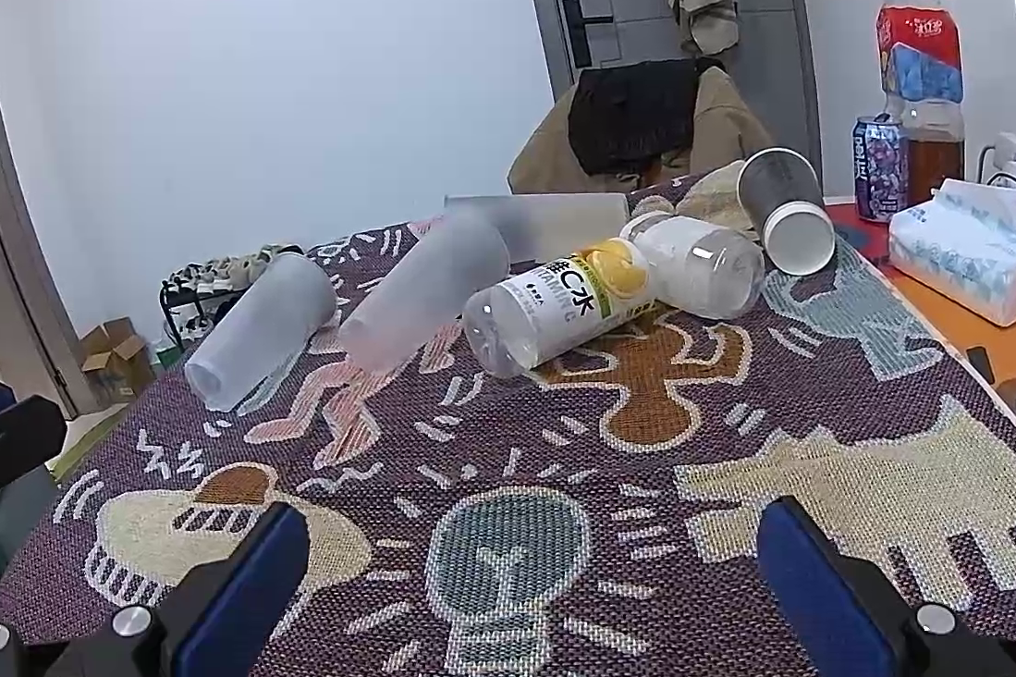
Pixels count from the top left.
Query: Drag the tissue box located at [970, 245] horizontally toward the nearest side edge of the frame. Which of its sides is at the front, right or left?
Result: right
Query: If a pan meant to centre the bottle located at [707, 270] went the wrong way, which edge of the view would the bottle located at [707, 270] drift toward, left or right?
Result: right
Query: Suppose someone pokes the bottle located at [707, 270] so it slides left in the picture; does it go away from the centre or toward the centre of the frame?
Result: toward the centre
